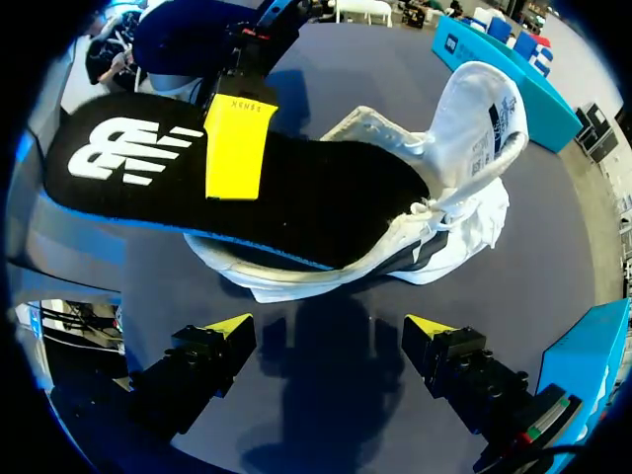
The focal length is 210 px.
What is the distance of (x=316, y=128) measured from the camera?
9.69 inches

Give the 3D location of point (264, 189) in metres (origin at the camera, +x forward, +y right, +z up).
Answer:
(0.076, -0.025, 0.021)

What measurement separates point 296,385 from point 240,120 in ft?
0.693

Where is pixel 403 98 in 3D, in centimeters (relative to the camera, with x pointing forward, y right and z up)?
(26.6, 12.1, 23.8)

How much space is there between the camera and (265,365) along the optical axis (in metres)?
0.172

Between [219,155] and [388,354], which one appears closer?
[219,155]

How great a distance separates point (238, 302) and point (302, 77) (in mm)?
377

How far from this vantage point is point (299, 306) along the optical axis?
0.188 meters

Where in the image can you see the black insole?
(326, 202)

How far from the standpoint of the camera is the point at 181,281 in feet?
0.641

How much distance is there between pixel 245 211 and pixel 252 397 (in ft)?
0.655

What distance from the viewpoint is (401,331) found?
17.8 cm

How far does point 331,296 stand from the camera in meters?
0.190

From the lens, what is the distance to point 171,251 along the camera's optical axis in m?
0.206

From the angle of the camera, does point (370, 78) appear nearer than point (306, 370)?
No

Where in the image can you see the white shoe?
[474, 118]

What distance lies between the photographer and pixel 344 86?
10.84 inches

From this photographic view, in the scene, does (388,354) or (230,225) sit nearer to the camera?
(230,225)

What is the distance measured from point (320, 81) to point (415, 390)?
460 millimetres
